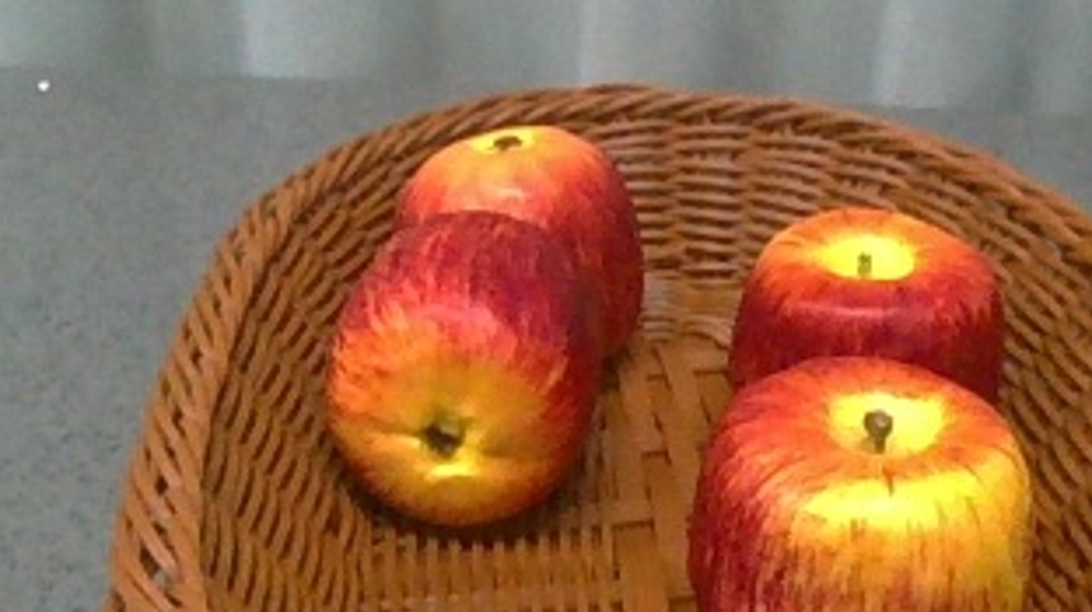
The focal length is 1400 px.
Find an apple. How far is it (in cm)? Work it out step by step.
Pixel: (862, 526)
Edge pixels: (691, 545), (1030, 545)
Span in the image = 1030 - 691 = 339 px
Physical span: about 6.6 cm
Depth = focal length * physical span / span in the image = 1400 * 6.6 / 339 = 27.3 cm
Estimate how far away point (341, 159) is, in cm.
39.8
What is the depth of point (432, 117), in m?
0.426
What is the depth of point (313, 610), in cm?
29.2
